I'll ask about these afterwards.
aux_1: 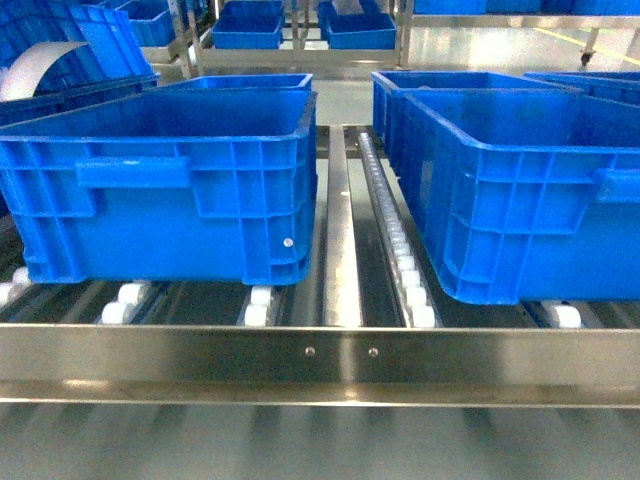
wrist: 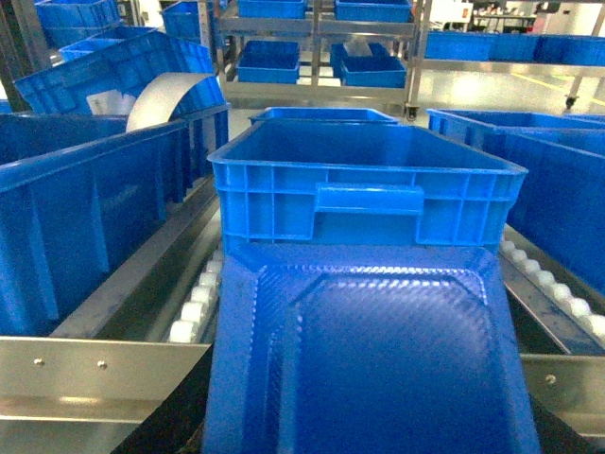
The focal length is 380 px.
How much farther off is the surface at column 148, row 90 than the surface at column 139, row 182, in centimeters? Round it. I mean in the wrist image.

15 cm

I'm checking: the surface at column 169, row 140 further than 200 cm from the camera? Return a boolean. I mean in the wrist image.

False

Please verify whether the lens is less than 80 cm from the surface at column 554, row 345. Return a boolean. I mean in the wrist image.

True

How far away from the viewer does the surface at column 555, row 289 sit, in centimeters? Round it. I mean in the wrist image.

51 cm

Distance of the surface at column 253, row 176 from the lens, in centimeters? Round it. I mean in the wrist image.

37 cm

